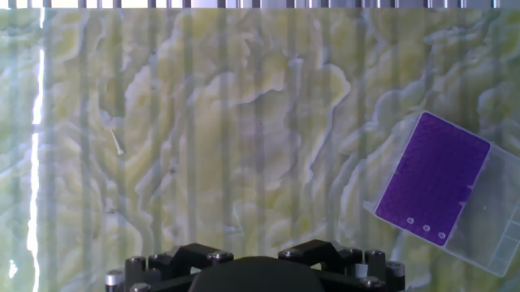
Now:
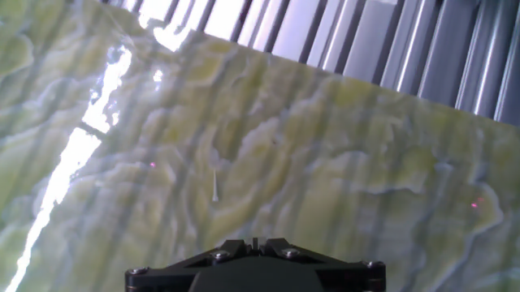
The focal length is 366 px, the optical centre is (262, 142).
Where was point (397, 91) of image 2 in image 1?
[241, 7]
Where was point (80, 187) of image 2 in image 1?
[2, 183]
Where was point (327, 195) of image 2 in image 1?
[211, 117]
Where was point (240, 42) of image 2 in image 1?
[88, 6]
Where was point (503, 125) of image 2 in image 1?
[333, 9]
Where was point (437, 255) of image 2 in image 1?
[308, 133]
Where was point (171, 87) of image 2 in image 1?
[43, 68]
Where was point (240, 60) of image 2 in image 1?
[95, 23]
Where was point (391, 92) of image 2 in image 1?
[236, 11]
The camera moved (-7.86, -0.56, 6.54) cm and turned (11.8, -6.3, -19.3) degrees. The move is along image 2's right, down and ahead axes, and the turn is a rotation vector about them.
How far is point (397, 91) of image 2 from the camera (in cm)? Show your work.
Same point in image 1: (241, 7)
Lens distortion: small
Corrected for the turn = (241, 7) rotated by (-11.8, 6.3, 19.3) degrees = (312, 93)
Parallax in x = 312 - 397 = -85 px
Pixels from centre = 312 - 262 = 50 px
Depth = (focal length * move right - pixels from centre * move ahead) / parallax = (366 * (-7.86) - 50 * 6.54) / (-85) = (-2876.76 - 327) / (-85) = -3203.76 / (-85) = 37.7 cm
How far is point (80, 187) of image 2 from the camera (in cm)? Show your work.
Same point in image 1: (2, 183)
Lens distortion: small
Corrected for the turn = (2, 183) rotated by (-11.8, 6.3, 19.3) degrees = (42, 176)
Parallax in x = 42 - 80 = -38 px
Pixels from centre = 42 - 262 = -220 px
Depth = (focal length * move right - pixels from centre * move ahead) / parallax = (366 * (-7.86) - (-220) * 6.54) / (-38) = (-2876.76 - (-1438.8)) / (-38) = -1437.96 / (-38) = 37.8 cm
